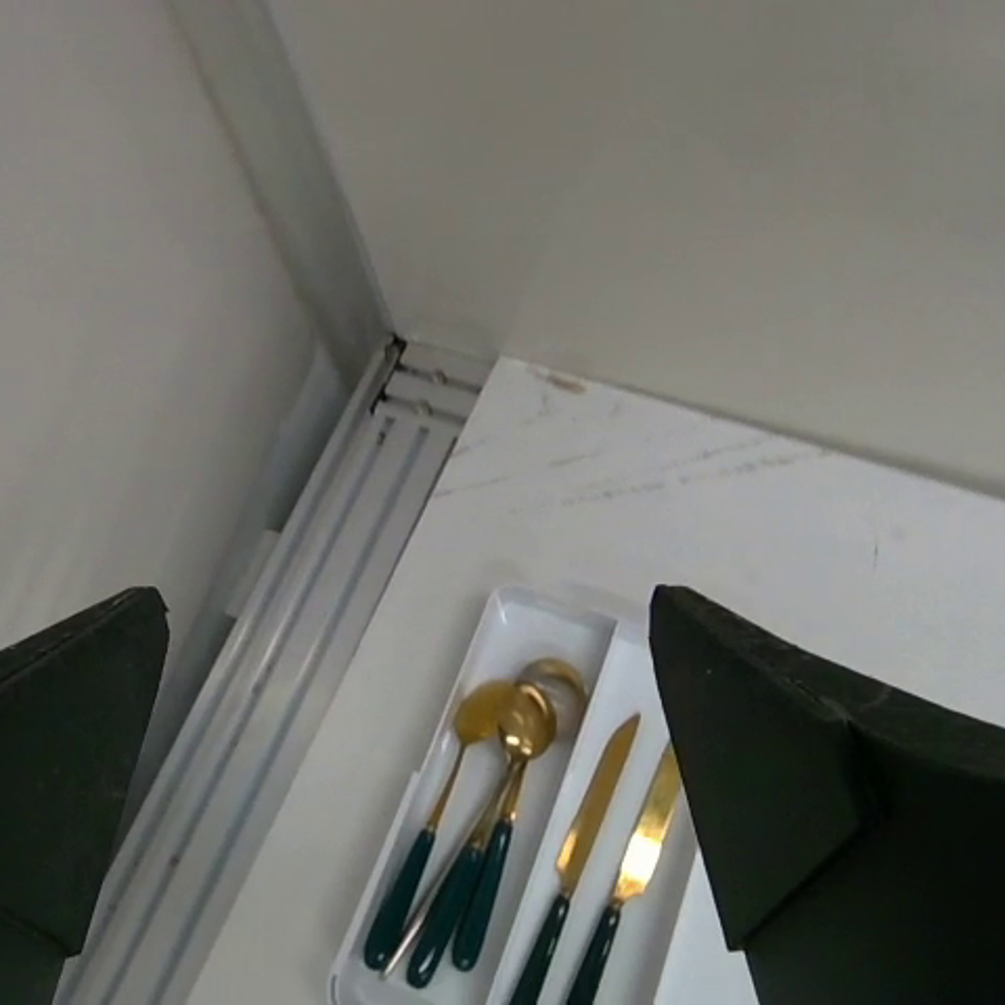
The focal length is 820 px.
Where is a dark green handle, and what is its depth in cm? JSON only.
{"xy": [382, 936], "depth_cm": 47.2}
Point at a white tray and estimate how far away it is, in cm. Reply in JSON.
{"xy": [526, 627], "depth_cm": 53.2}
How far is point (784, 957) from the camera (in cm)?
9.2
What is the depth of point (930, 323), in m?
0.42
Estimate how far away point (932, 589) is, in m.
0.51
